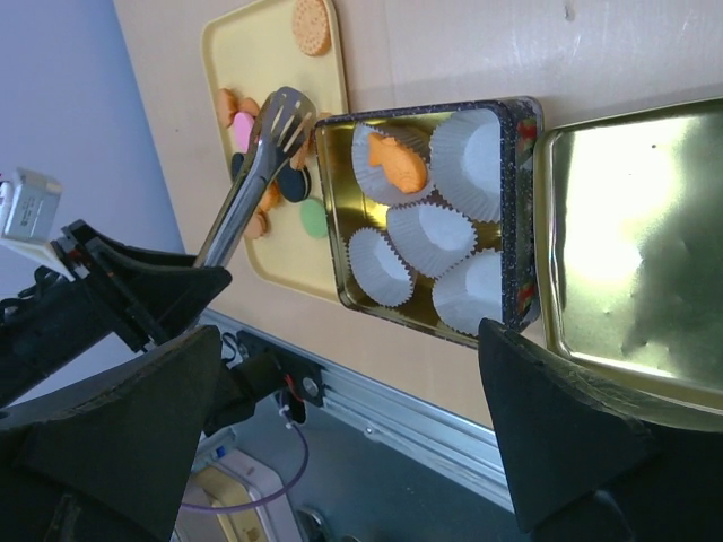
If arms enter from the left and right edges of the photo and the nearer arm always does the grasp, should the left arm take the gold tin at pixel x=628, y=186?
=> no
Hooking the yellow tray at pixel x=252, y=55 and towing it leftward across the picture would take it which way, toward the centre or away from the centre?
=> away from the centre
